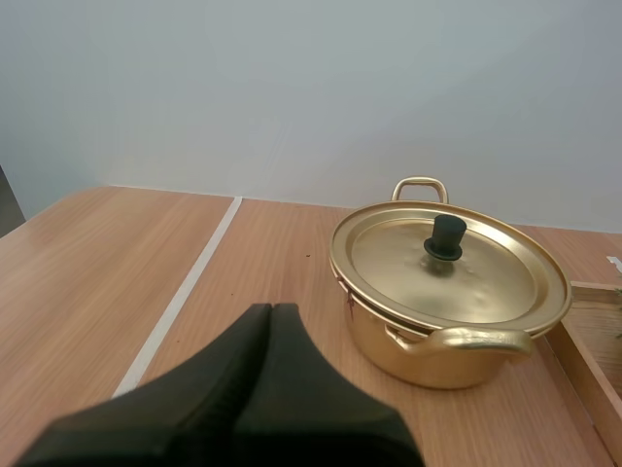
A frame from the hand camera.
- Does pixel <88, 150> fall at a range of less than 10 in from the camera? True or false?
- False.
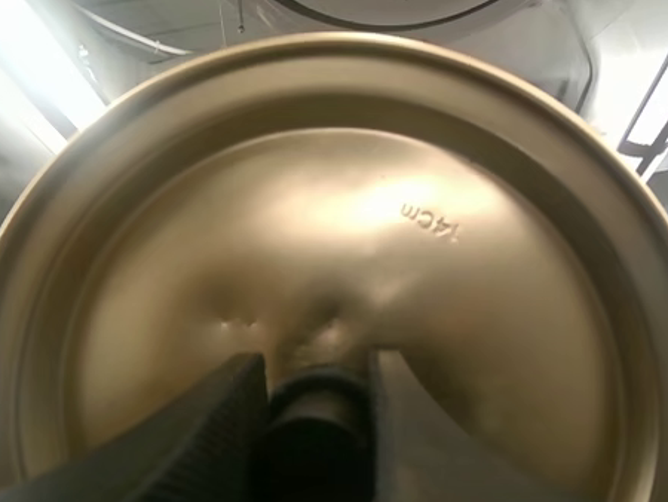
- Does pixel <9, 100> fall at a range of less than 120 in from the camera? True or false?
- True.
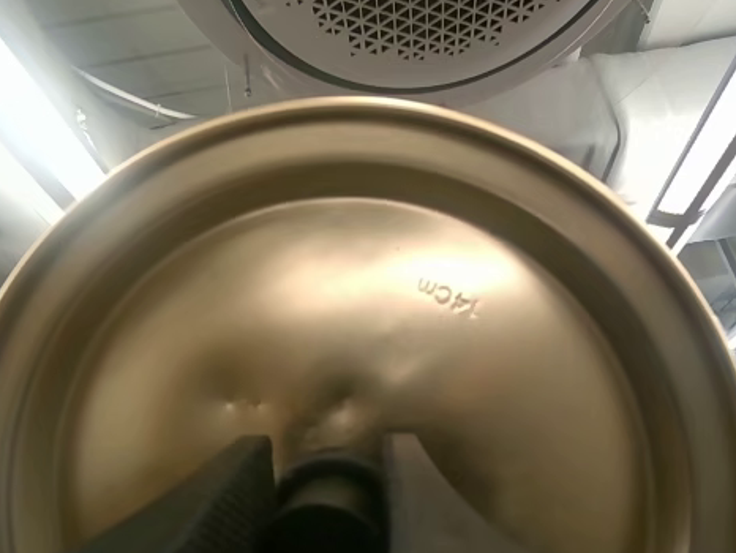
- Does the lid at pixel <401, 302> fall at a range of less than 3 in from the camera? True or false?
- False.
